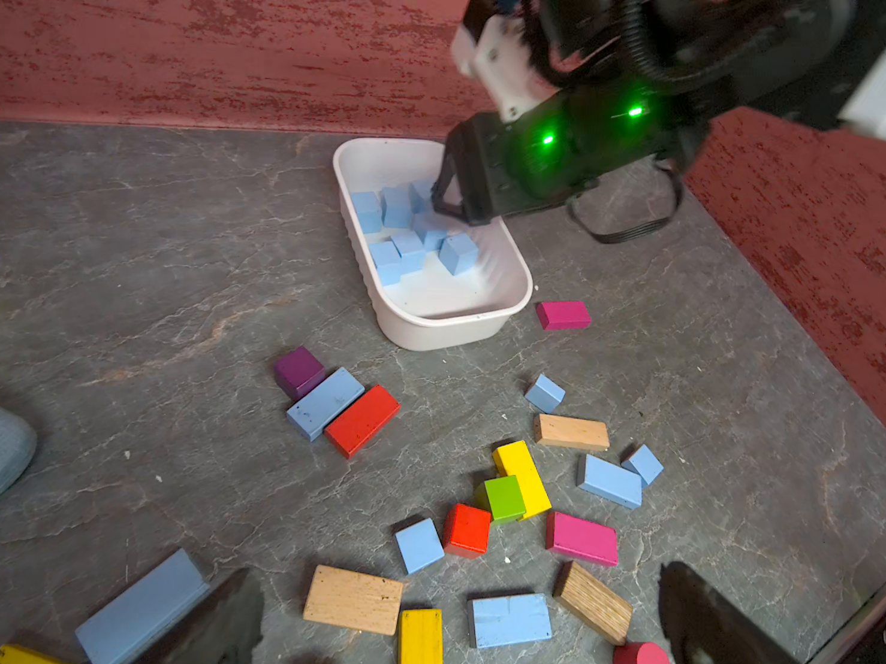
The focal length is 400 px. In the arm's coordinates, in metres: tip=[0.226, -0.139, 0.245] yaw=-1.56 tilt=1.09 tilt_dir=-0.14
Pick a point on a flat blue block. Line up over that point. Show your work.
Flat blue block: at (508, 618)
Spot straight below the gripper: (368, 628)
Offset right in the image ≈ 0.103 m
Offset up in the image ≈ 0.008 m
Image right, in the arm's axes = (cos(yaw), sin(yaw)) = (cos(-1.56), sin(-1.56)) = (0.011, -1.000)
Image up, in the arm's axes = (-sin(yaw), cos(yaw)) = (1.000, 0.011)
Move = offset right × image right + offset up × image up = 0.103 × (0.011, -1.000) + 0.008 × (1.000, 0.011) = (0.009, -0.103) m
Goal = tip + move = (0.226, -0.139) + (0.009, -0.103) = (0.235, -0.242) m
Distance to move = √(0.009² + (-0.103)²) = 0.103 m
Lined up already (within 0.02 m)? 0.103 ≥ 0.02, so no
